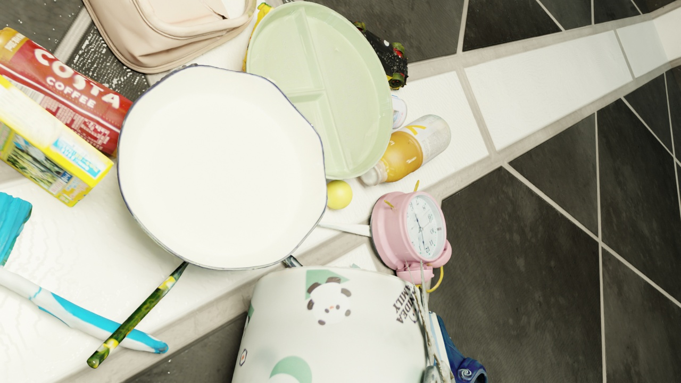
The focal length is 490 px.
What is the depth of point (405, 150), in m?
0.71
